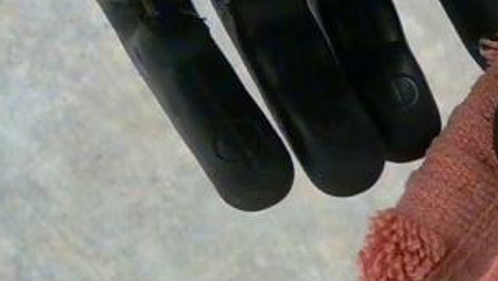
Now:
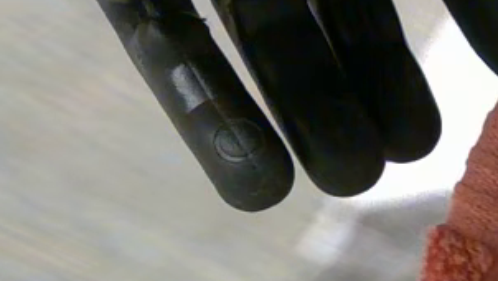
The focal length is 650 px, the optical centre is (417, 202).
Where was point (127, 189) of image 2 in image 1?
[169, 230]
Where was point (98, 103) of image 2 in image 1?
[170, 151]
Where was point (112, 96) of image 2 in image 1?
[184, 150]
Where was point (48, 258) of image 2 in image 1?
[84, 267]
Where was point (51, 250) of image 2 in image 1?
[90, 261]
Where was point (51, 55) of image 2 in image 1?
[148, 103]
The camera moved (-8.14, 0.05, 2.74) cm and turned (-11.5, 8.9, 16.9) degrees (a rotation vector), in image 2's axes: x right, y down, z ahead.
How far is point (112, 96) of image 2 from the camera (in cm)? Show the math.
Match in image 1: (184, 150)
Lens distortion: small
Corrected for the turn = (184, 150) rotated by (11.5, -8.9, -16.9) degrees = (29, 102)
Parallax in x = 29 - 112 = -83 px
Pixels from centre = 29 - 417 = -388 px
Depth = (focal length × move right - pixels from centre × move ahead) / parallax = (650 × (-8.14) - (-388) × 2.74) / (-83) = (-5291 - (-1063.12)) / (-83) = -4227.88 / (-83) = 50.9 cm
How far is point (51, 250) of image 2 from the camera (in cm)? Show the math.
Match in image 1: (90, 261)
Lens distortion: small
Corrected for the turn = (90, 261) rotated by (11.5, -8.9, -16.9) degrees = (-26, 247)
Parallax in x = -26 - 51 = -77 px
Pixels from centre = -26 - 417 = -443 px
Depth = (focal length × move right - pixels from centre × move ahead) / parallax = (650 × (-8.14) - (-443) × 2.74) / (-77) = (-5291 - (-1213.82)) / (-77) = -4077.18 / (-77) = 53.0 cm
